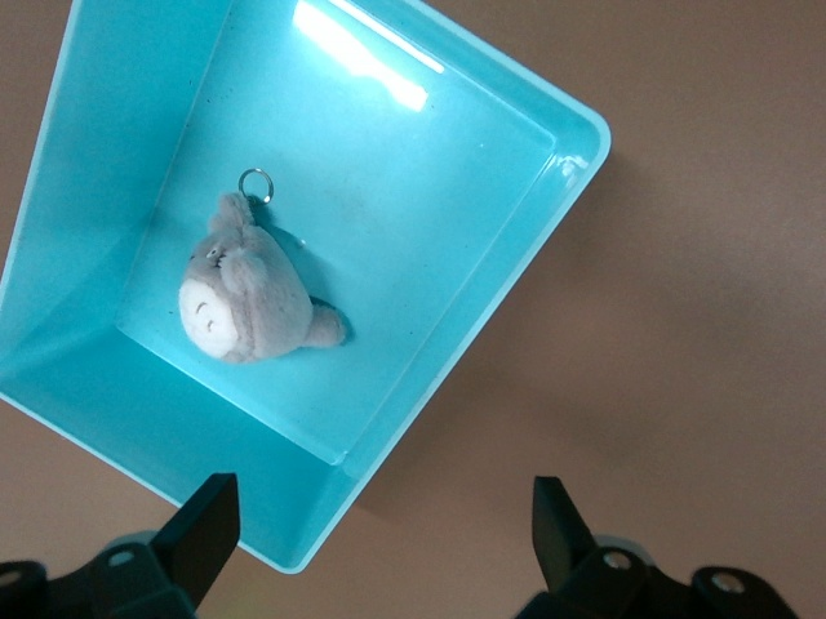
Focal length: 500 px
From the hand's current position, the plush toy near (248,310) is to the left.
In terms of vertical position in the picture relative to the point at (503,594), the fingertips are further up.
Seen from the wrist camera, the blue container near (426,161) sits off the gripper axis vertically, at 146mm up.
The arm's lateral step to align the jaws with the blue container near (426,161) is 16mm to the right.
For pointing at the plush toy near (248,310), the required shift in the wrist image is up.
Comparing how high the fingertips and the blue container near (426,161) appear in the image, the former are lower.
